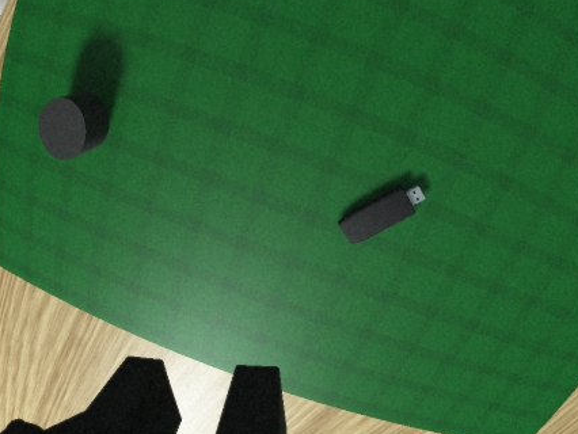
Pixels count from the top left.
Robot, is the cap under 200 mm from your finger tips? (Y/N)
Y

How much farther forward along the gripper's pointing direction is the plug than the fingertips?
Approximately 113 mm

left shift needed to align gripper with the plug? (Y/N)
N

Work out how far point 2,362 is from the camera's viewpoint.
Approximately 254 mm

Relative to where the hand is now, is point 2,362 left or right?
Left

